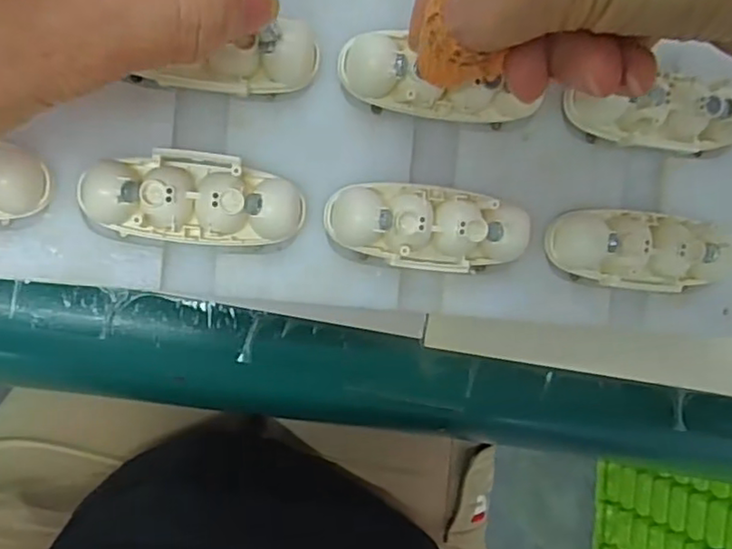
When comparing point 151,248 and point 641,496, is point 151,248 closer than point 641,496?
Yes

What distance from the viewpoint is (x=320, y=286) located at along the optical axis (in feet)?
0.675

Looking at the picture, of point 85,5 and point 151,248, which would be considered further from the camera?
point 151,248

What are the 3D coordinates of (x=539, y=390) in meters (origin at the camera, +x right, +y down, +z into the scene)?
(0.064, 0.043, 0.243)

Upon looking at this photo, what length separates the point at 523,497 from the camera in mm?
1135

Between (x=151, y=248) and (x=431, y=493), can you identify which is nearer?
(x=151, y=248)

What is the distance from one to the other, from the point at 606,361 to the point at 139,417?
0.273 metres

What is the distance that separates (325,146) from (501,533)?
106.2cm

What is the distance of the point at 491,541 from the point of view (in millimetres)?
1112

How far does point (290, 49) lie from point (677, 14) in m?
0.099

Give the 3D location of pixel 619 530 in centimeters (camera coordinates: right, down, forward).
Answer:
(43.4, 44.1, 112.6)

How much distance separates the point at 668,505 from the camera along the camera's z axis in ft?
3.420

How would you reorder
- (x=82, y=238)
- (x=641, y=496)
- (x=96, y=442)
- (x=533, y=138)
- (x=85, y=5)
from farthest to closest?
(x=641, y=496), (x=96, y=442), (x=533, y=138), (x=82, y=238), (x=85, y=5)

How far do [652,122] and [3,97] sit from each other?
18.4 centimetres

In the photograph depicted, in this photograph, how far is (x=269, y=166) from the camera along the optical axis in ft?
0.651

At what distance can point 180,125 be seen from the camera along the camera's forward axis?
0.195 metres

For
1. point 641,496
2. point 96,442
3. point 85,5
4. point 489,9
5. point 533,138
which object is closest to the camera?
point 85,5

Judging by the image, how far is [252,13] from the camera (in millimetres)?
157

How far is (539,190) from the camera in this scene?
0.216m

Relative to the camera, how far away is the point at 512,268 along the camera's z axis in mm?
220

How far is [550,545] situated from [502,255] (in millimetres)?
1120

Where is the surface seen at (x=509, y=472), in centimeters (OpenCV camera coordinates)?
(24.1, 33.6, 110.2)
